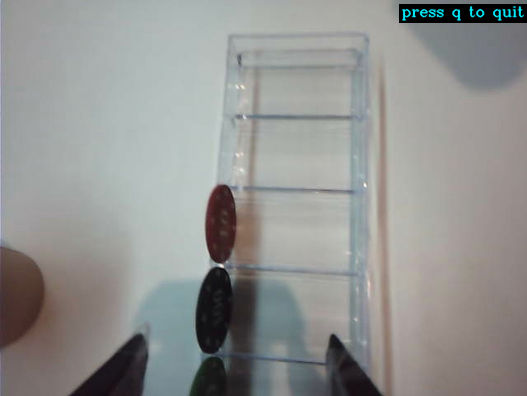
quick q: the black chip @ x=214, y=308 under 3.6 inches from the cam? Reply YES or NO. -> NO.
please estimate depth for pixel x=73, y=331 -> About 8.0 inches.
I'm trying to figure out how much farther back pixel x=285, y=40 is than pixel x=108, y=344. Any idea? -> About 1.2 inches.
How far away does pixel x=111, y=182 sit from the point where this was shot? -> About 8.7 inches.
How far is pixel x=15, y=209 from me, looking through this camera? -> About 8.8 inches.
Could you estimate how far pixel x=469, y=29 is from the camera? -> About 8.6 inches.
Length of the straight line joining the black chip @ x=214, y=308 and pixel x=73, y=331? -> About 3.5 inches.
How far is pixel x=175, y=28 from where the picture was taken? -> About 9.4 inches.
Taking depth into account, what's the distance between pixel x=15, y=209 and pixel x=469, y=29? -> About 11.3 inches.
